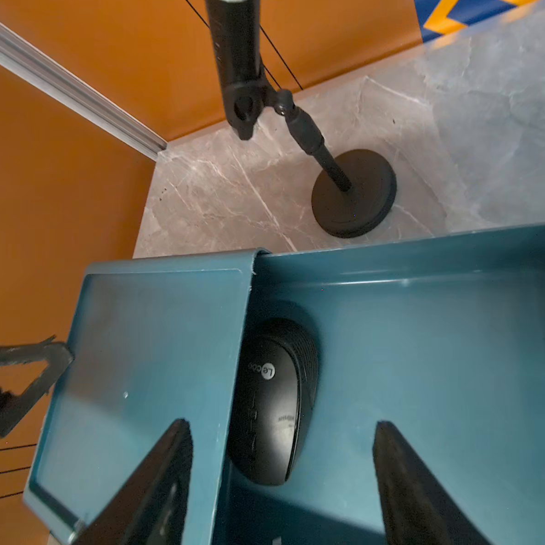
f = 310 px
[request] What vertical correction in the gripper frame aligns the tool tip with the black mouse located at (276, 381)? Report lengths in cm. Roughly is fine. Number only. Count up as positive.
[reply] -6
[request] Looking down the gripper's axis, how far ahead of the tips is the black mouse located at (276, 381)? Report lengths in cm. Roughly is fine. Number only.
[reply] 8
